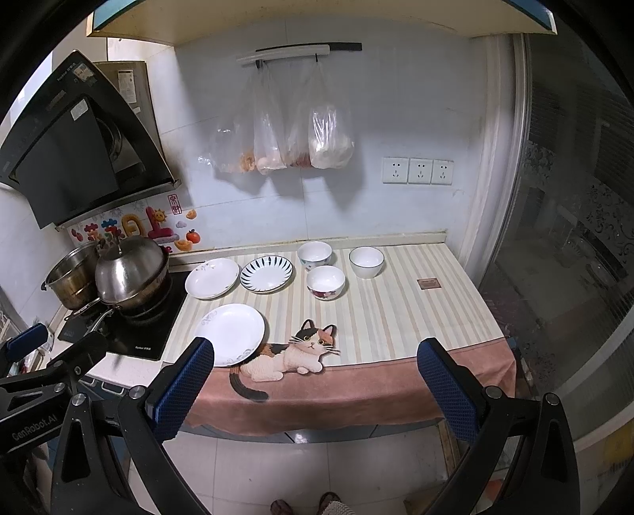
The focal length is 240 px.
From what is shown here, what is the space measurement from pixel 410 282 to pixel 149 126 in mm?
919

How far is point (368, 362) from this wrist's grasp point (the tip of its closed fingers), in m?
0.446

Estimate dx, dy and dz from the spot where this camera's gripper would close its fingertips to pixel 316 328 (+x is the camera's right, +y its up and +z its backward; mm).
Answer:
(-10, -113, -479)

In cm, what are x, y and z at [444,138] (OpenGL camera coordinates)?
(39.4, 41.5, -61.6)

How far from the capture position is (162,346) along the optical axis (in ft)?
1.818

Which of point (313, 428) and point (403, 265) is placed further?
point (403, 265)

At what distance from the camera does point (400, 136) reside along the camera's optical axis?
620 millimetres

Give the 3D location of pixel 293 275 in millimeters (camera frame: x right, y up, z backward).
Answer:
(-86, -20, -773)

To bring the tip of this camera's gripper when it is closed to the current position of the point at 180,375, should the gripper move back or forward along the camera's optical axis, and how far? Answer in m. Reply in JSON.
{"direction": "back", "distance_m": 0.048}

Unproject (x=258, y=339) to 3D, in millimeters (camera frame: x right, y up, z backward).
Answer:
(-148, -169, -562)

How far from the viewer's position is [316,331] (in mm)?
596

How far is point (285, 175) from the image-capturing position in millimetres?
685

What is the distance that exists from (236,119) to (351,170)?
36.6 cm

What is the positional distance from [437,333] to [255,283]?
555 millimetres

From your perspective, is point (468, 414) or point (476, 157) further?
point (476, 157)

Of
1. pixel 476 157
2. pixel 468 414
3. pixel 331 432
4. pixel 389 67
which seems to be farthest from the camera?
pixel 331 432

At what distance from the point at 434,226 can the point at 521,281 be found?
1.276 feet

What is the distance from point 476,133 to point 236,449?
1.636 m

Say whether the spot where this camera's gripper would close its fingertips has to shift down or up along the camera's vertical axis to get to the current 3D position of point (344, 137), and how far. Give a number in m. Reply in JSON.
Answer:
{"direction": "up", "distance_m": 0.353}

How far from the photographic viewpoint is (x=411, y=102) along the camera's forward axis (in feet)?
1.791

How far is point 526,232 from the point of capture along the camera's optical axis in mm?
555

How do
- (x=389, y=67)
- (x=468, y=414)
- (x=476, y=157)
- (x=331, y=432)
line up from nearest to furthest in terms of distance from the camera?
(x=468, y=414)
(x=389, y=67)
(x=476, y=157)
(x=331, y=432)

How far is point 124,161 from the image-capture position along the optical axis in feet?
1.582

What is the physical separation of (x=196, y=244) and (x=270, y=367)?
0.548m

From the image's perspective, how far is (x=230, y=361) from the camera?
52.3 cm

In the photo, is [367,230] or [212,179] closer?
[212,179]

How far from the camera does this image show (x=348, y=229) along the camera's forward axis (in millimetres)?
828
